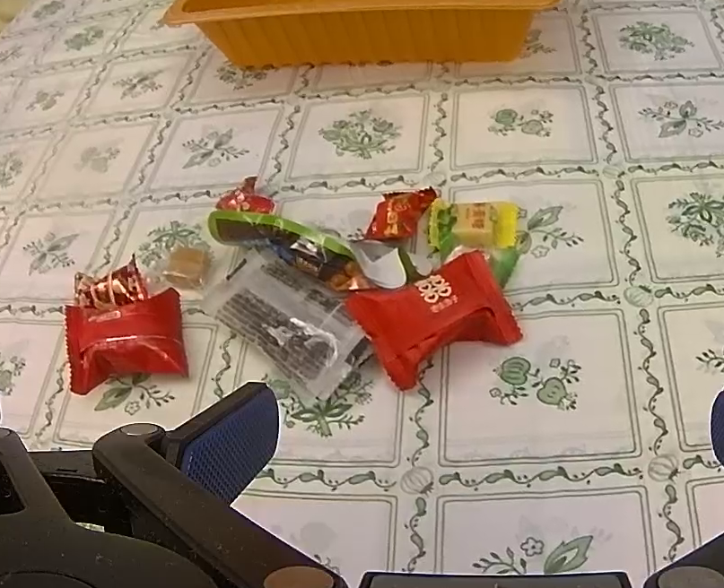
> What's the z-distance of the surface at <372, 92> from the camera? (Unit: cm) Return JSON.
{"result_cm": 42.7}
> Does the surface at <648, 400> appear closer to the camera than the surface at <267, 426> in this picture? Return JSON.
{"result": false}
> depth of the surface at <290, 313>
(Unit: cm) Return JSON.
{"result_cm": 30.7}
